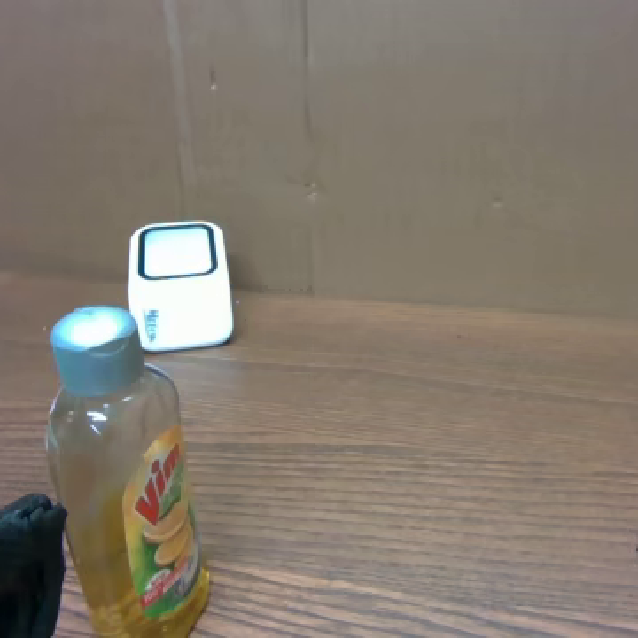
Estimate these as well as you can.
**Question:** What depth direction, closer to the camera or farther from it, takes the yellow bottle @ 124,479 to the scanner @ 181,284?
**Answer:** Farther

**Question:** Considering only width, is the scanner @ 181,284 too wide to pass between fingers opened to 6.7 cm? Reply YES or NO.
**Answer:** YES

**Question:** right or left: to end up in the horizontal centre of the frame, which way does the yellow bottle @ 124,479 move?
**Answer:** Right

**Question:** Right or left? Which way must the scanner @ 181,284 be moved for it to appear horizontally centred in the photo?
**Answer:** Right

